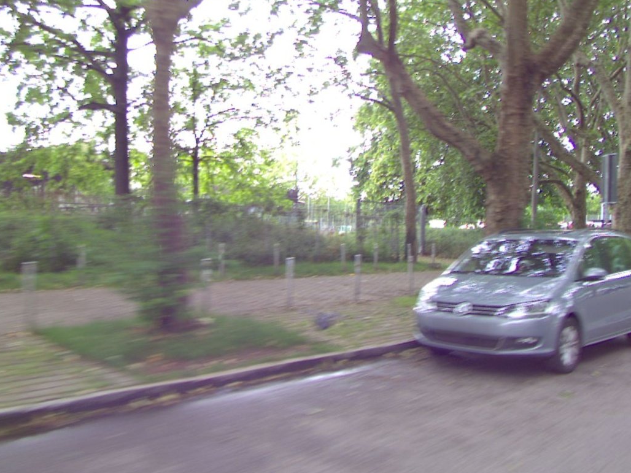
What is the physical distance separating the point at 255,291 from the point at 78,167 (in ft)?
64.5

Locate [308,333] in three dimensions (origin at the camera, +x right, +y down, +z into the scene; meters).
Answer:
(-0.12, 1.31, 8.58)

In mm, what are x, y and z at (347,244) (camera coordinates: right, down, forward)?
(1153, 295, 23933)

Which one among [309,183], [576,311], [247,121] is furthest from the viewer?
[309,183]

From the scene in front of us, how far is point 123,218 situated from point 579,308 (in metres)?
5.60

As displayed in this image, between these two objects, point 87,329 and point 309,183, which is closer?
point 87,329

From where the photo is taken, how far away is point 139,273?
7371mm

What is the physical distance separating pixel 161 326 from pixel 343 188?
176 ft

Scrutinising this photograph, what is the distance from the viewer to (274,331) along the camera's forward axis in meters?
8.03

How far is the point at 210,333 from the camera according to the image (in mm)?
7465

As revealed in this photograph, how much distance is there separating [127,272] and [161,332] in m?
0.92

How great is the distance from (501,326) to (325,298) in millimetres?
5604

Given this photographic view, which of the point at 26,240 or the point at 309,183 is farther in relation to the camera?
the point at 309,183

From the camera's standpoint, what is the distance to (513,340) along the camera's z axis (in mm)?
7263

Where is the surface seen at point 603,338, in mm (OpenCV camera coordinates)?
(3645, 1261, 8472)

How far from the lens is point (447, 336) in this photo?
783 centimetres

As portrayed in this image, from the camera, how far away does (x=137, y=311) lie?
7439mm

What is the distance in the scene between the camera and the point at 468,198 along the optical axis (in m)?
38.6

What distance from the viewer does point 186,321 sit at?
7642 millimetres

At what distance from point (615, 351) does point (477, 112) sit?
30.8 meters

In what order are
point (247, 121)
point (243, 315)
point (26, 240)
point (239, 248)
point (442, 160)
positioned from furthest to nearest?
point (442, 160) → point (247, 121) → point (239, 248) → point (26, 240) → point (243, 315)

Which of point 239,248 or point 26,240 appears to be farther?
point 239,248

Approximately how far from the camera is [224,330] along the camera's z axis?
7703mm
